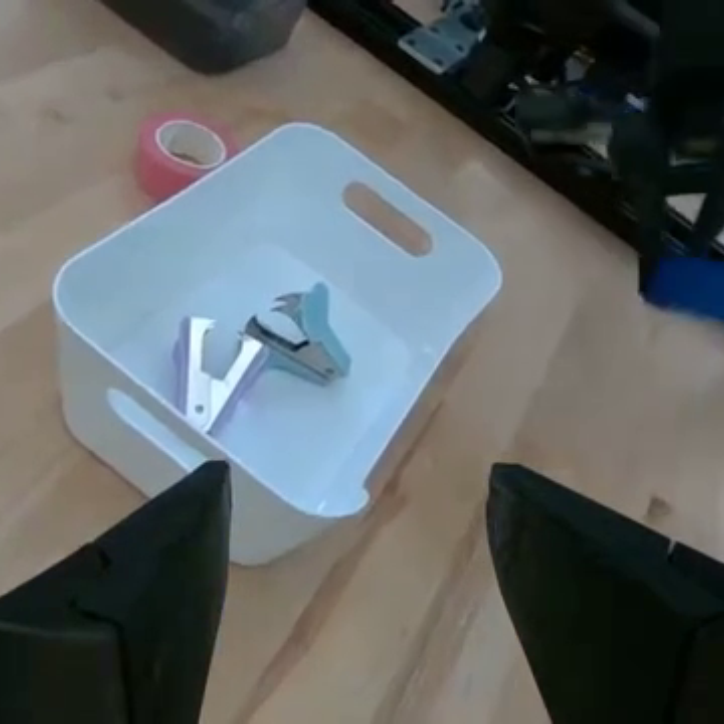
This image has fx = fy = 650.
(1) how far to strafe and how far to raise or lower to aim at the red tape roll seen at x=184, y=143
Solution: 8.0 cm to the left, then 4.9 cm up.
(2) The gripper needs to line up with the white bin seen at x=256, y=234; what side-to-side move does that take?
Solution: 3.4 cm to the left.
(3) how far do the fingers have to go forward to get to the red tape roll seen at x=184, y=143
Solution: 32.8 cm.
(4) Approach-axis distance from fingertips to the white bin seen at x=256, y=234, please.
Solution: 28.9 cm.
